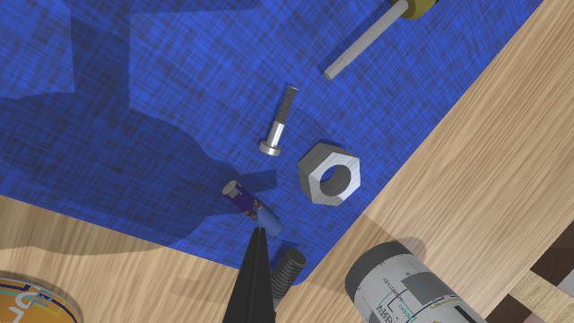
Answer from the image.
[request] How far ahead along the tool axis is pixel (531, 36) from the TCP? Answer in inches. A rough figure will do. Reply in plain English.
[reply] 3 inches.
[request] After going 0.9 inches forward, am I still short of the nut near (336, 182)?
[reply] yep
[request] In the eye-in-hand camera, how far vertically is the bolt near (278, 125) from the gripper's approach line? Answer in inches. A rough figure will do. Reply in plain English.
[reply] About 2 inches up.
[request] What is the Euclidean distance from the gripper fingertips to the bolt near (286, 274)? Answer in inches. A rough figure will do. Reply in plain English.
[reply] roughly 2 inches
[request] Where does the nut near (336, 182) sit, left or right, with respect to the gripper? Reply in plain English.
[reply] I'd say right.
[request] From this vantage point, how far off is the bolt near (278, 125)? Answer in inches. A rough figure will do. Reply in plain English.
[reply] I'd say 5 inches.
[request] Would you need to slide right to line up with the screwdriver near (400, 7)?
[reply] yep
